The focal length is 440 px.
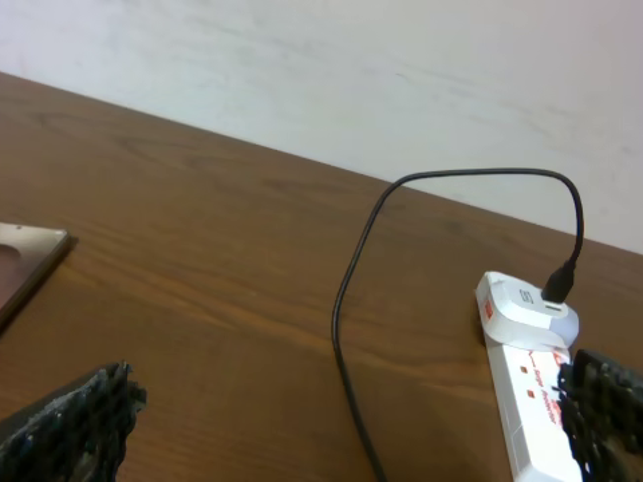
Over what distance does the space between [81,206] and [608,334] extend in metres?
0.51

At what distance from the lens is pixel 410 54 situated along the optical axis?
1.746 feet

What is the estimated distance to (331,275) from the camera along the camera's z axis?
396 millimetres

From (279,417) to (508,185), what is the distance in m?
0.47

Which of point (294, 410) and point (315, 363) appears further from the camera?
point (315, 363)

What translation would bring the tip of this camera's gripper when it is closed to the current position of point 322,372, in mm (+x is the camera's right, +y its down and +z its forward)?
(-3, 57, 206)

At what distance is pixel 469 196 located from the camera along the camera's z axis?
0.61 m

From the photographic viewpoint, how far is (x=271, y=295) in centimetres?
35.8

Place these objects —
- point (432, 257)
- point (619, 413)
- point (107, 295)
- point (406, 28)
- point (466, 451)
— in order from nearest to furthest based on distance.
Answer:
point (619, 413) < point (466, 451) < point (107, 295) < point (432, 257) < point (406, 28)

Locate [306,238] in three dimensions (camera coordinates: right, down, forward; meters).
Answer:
(-0.015, -0.002, 0.437)

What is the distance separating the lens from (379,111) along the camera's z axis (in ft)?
1.88

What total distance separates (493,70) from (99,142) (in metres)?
0.49

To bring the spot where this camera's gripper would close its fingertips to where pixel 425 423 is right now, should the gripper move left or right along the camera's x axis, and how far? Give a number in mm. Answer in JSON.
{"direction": "right", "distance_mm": 65}

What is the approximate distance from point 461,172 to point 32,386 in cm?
52.0

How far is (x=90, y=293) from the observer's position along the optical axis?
0.32 meters

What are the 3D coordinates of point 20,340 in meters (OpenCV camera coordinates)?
(-0.188, 0.063, 0.278)

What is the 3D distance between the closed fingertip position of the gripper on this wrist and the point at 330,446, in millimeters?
183

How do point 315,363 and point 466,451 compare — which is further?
point 315,363

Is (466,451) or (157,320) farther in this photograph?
(157,320)

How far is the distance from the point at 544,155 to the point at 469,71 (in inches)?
5.99

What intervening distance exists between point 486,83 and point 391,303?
1.080 ft

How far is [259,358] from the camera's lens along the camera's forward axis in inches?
11.90

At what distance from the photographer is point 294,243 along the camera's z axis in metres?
0.43

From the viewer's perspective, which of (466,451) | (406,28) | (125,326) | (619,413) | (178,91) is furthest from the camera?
(178,91)

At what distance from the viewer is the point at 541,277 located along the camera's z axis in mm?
461

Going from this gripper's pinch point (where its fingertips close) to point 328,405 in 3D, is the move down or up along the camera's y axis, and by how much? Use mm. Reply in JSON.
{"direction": "down", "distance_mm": 71}

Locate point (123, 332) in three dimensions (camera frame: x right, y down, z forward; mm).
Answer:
(-134, 62, 299)
